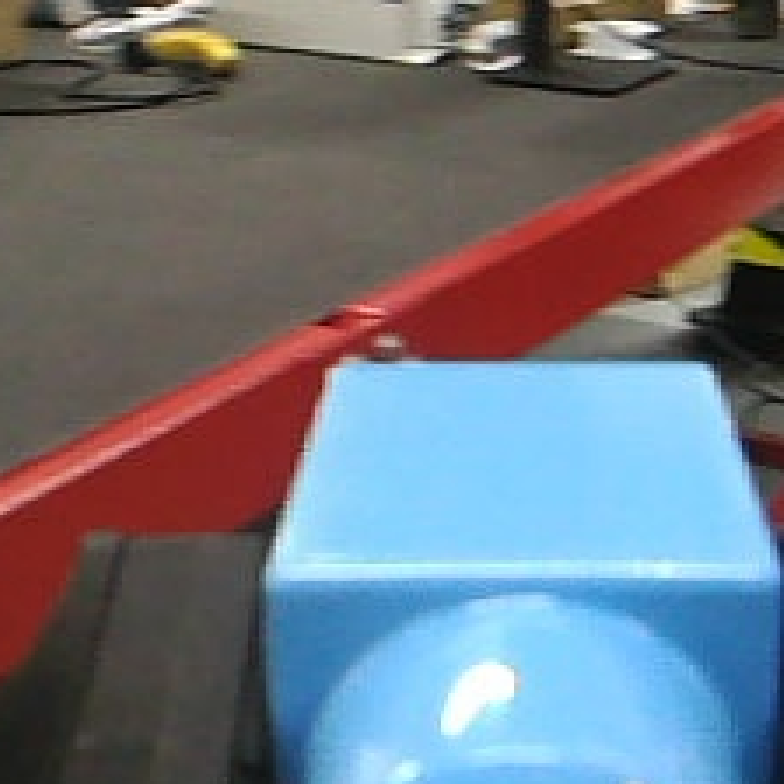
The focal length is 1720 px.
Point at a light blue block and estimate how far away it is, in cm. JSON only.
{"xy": [523, 474], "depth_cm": 10.9}
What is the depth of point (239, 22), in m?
2.126
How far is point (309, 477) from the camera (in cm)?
11.1
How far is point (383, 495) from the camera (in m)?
0.107
